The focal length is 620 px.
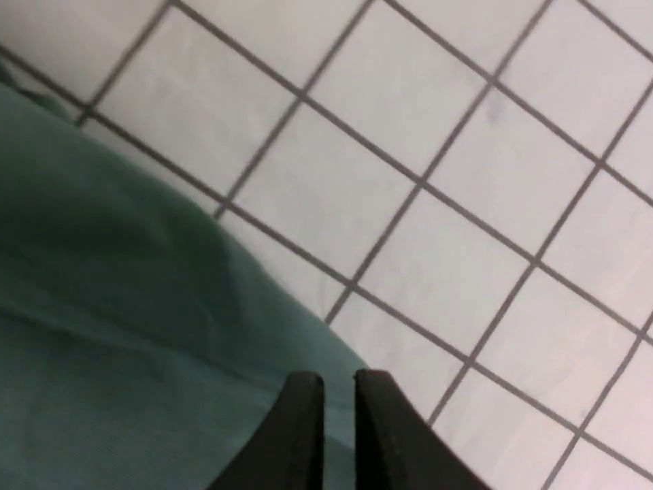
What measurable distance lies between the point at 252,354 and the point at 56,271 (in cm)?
6.1

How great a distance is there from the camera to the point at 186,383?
0.607 feet

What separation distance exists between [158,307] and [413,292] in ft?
0.26

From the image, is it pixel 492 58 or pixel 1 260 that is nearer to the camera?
pixel 1 260

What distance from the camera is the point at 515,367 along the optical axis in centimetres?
21.0

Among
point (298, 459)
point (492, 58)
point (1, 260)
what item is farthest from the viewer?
point (492, 58)

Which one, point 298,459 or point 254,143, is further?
point 254,143

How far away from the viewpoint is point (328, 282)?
194mm

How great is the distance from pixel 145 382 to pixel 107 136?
0.07m

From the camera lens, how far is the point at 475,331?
20.6 centimetres

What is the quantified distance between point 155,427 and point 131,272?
47mm

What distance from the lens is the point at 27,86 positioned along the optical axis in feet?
0.58

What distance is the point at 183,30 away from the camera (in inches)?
7.05

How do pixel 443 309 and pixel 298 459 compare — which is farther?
pixel 443 309

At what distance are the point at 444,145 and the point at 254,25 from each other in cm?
6.8

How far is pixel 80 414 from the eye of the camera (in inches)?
6.97

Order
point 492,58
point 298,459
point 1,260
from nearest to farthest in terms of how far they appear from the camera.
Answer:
point 298,459, point 1,260, point 492,58

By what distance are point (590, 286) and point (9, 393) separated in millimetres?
183

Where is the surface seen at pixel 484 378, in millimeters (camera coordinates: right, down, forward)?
(53, 45, 208)

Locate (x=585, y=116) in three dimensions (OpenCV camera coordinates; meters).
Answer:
(0.084, -0.042, 0.202)

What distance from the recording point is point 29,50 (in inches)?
6.88

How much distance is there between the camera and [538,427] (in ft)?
0.70

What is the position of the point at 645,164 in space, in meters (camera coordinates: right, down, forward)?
(0.106, -0.027, 0.207)
